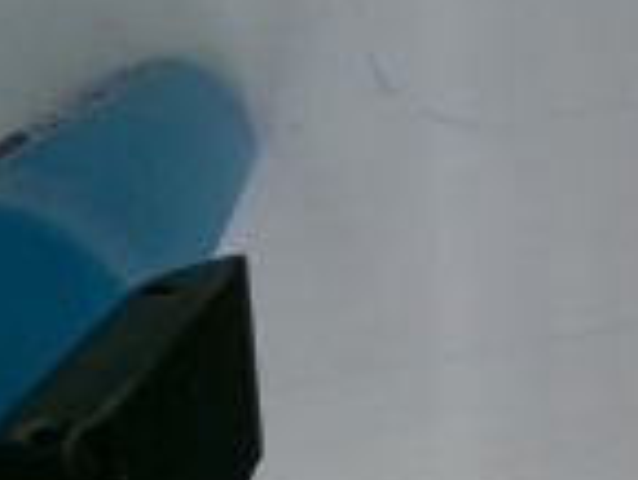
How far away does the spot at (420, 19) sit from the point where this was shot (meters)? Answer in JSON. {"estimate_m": 0.274}
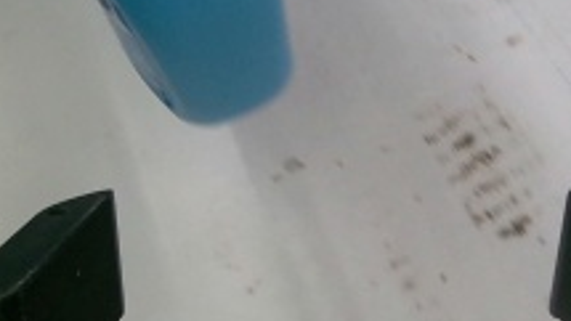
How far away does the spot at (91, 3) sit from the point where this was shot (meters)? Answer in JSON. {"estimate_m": 0.305}
